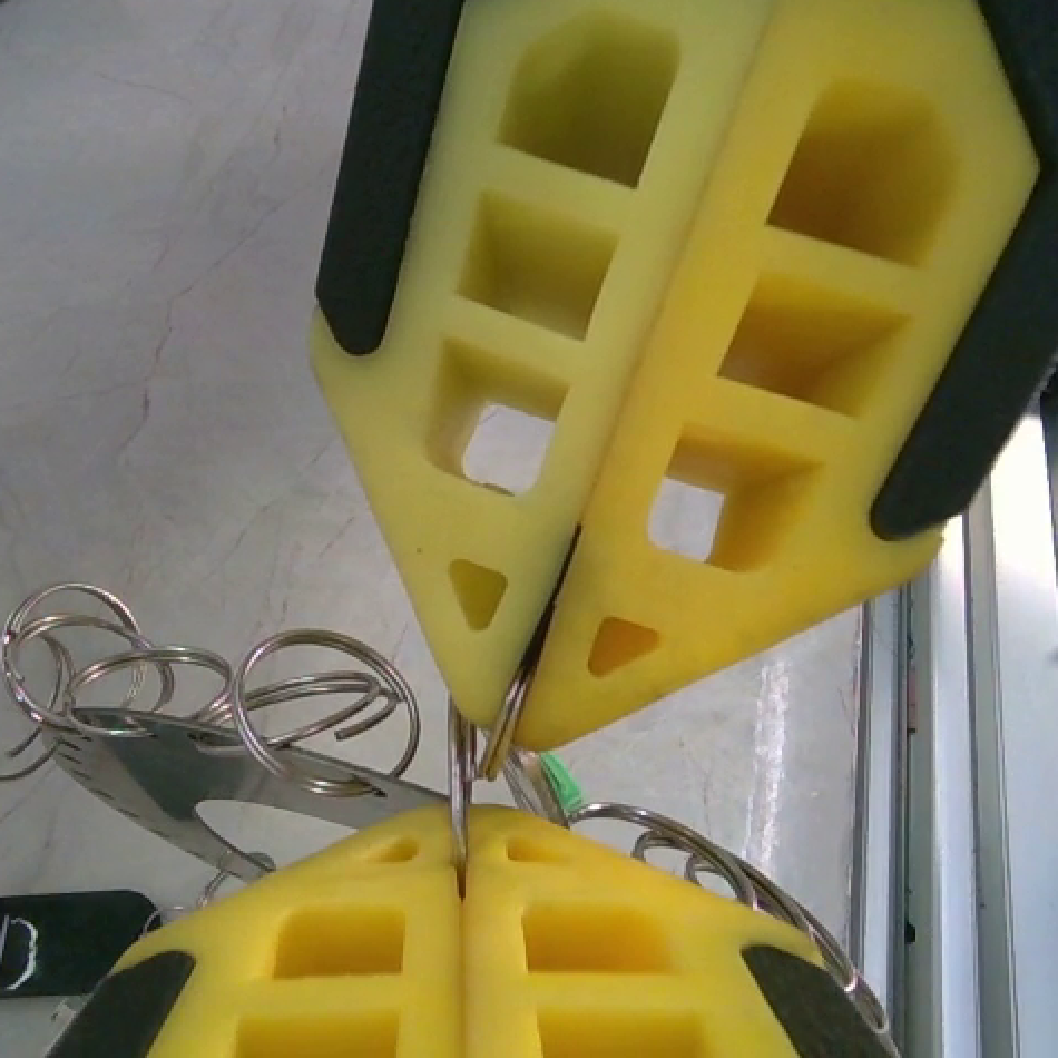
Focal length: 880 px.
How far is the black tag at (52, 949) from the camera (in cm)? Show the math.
True size: about 2.2 cm
Endpoints: (49, 893), (55, 995)
Size in the image = sqrt((55 - 49)^2 + (995 - 893)^2) = 102 px
Depth = focal length * true size / size in the image = 880 * 2.2 / 102 = 19.0 cm
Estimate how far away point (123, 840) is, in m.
0.218
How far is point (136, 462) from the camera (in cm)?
27.3
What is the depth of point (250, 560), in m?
0.259
